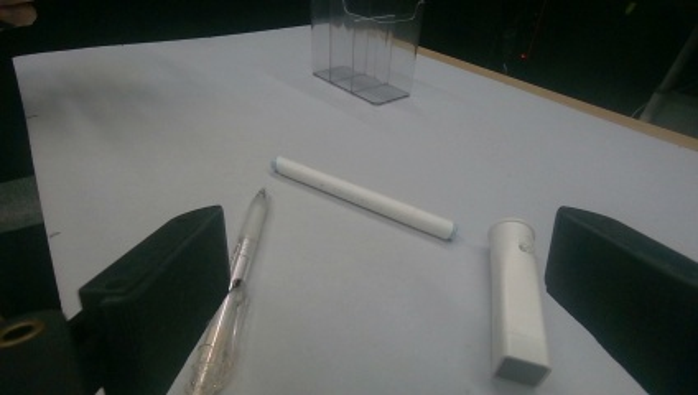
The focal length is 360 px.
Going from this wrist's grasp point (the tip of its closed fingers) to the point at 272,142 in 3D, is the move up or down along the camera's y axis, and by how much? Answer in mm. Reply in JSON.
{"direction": "up", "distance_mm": 55}

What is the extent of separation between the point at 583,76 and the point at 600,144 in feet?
5.43

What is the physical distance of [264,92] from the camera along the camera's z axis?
408 mm

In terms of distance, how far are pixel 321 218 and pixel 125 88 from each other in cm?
30.6

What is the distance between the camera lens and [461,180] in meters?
0.29

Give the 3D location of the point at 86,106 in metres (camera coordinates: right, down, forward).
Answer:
(-0.261, -0.091, 0.353)

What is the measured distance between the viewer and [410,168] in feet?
0.97

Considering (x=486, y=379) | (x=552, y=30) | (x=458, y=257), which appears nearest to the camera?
(x=486, y=379)

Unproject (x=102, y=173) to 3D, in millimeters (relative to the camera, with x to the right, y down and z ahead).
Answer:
(-184, -18, 267)

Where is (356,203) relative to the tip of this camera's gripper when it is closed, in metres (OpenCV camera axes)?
(-0.004, -0.002, 0.137)

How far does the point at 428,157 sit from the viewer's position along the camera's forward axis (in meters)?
0.31

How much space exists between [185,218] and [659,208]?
337mm

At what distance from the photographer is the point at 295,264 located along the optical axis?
0.679ft

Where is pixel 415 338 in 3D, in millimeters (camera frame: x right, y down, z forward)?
(33, 69, 174)

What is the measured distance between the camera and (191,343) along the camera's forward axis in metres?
0.07

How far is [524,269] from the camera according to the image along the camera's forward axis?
184mm

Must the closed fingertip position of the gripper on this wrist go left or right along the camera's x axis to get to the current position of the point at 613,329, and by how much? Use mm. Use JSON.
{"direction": "right", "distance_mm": 46}

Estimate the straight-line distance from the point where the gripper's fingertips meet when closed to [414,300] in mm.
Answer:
97

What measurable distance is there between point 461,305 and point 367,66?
28.9 centimetres

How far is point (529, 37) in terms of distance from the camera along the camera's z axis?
1.93 m

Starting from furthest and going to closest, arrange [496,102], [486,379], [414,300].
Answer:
[496,102], [414,300], [486,379]

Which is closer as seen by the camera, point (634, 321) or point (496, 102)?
point (634, 321)

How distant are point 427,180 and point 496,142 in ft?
0.35

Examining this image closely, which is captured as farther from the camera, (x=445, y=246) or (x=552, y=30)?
(x=552, y=30)

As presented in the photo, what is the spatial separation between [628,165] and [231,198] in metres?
0.35

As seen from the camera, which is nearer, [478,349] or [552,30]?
[478,349]

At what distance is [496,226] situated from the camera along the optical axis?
0.21 metres
